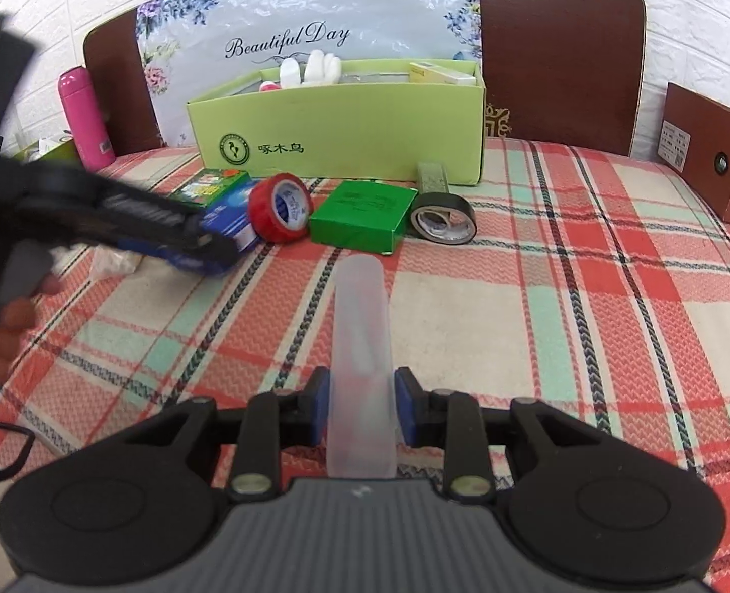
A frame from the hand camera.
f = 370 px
Comparing the surface at (92, 421) and the surface at (151, 547), the more distant object is the surface at (92, 421).
In this image, the depth of the surface at (631, 370) is roughly 0.158 m.
The nearer to the camera, of the surface at (153, 404) and the surface at (575, 298), is the surface at (153, 404).
The image puts the surface at (221, 328) at a depth of 0.201 m.
Relative to the camera, the surface at (465, 527) sits at a depth of 0.048 m.
A straight line from the surface at (575, 298) to the surface at (221, 328) would be 0.210 m long.
